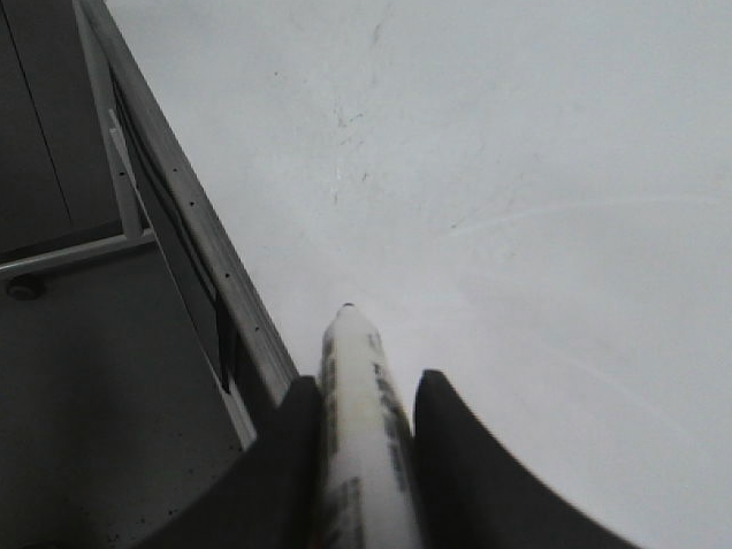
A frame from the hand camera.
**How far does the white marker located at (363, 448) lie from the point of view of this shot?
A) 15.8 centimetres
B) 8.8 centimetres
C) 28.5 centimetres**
B)

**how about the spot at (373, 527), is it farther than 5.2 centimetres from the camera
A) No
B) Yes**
B)

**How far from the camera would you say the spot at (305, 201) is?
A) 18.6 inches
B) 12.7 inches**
B)

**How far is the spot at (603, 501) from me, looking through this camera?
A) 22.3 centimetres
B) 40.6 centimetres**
A)

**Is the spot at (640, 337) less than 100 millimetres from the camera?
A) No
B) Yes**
A)

